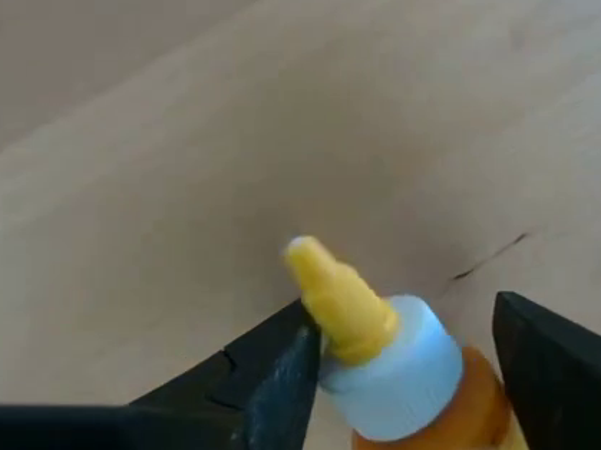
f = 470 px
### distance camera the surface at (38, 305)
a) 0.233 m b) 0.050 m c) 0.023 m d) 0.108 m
d)

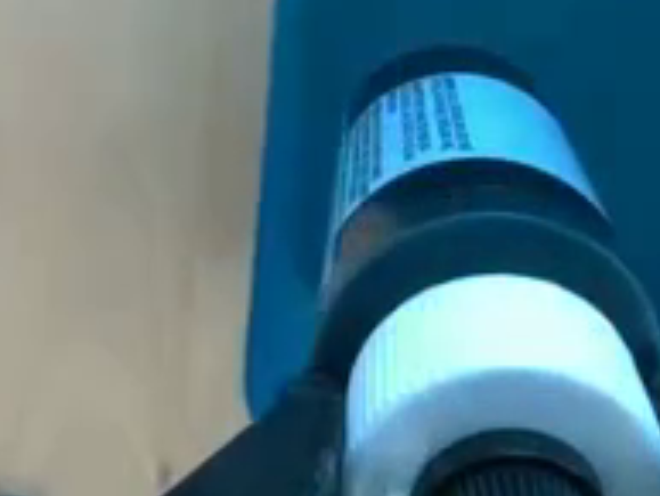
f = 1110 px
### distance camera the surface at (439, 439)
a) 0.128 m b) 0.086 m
b)

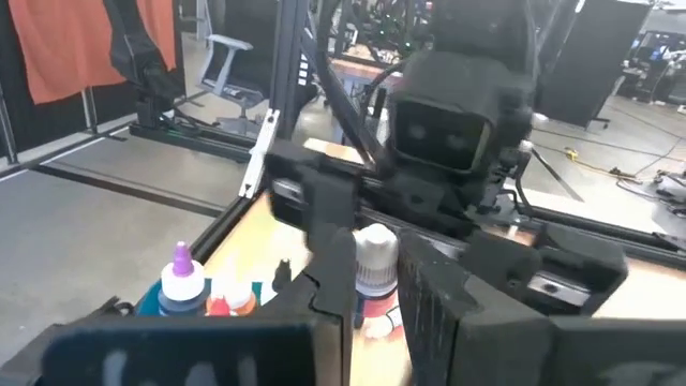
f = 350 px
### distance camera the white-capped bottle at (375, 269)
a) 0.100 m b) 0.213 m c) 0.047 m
a)

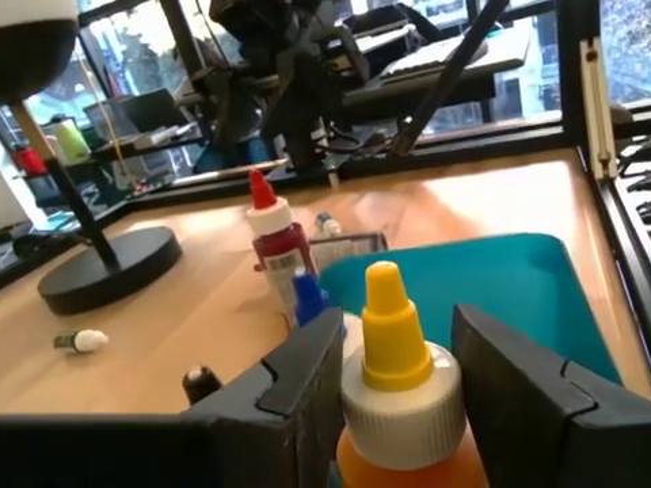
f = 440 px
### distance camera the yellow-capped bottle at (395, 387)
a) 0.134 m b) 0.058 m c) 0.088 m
c)

